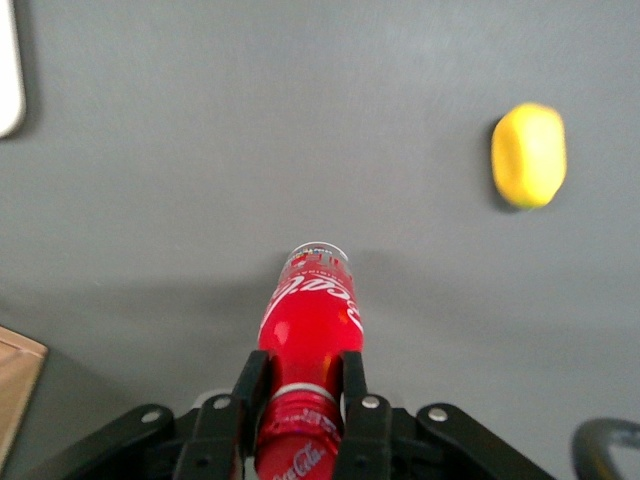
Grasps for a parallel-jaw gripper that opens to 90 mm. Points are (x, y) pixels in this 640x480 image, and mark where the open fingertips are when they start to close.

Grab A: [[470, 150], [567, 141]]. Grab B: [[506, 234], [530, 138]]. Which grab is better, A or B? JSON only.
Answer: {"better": "A", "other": "finger_hits_object"}

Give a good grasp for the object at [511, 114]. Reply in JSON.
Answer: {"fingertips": [[470, 169], [569, 155]]}

